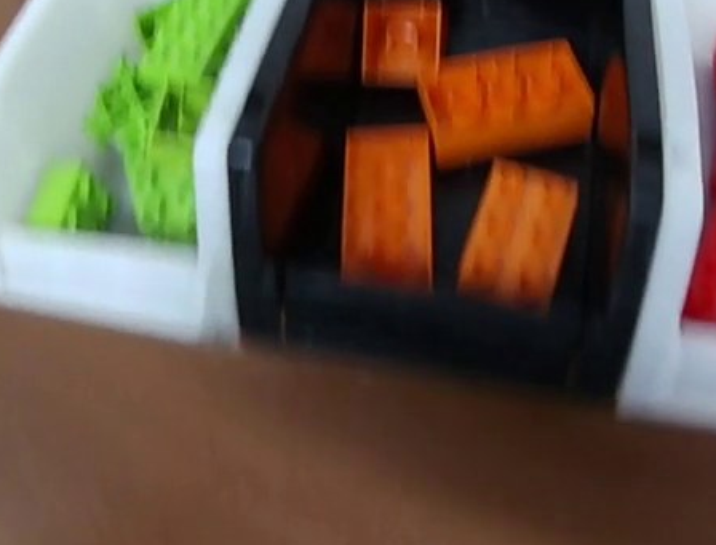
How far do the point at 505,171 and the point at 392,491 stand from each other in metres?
0.115

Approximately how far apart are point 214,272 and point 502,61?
0.444 feet

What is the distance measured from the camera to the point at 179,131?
0.251m

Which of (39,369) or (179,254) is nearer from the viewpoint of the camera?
(179,254)

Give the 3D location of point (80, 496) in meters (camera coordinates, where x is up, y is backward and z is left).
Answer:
(-0.084, -0.229, 0.106)

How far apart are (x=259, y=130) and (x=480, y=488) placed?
13.2cm

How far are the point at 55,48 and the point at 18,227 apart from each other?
0.077 m

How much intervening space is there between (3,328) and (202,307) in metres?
0.121

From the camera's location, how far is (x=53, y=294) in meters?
0.230

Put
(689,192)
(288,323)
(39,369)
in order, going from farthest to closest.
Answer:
(39,369) → (288,323) → (689,192)

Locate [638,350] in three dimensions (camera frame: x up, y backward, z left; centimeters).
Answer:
(-2.1, -17.5, -7.8)

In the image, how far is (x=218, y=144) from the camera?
0.602 ft

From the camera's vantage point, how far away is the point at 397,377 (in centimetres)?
23.0

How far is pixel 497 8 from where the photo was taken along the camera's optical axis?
271 mm

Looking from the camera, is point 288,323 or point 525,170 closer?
point 288,323

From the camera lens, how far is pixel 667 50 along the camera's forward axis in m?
0.175

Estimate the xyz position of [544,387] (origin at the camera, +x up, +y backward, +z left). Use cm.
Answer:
(-3.3, -19.1, -5.5)

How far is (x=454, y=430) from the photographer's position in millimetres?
219

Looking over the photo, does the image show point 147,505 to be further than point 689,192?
Yes

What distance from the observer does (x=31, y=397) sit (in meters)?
0.251

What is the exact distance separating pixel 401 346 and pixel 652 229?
0.267ft

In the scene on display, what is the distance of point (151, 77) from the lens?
265 mm

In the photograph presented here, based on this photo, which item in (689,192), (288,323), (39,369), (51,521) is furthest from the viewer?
(39,369)
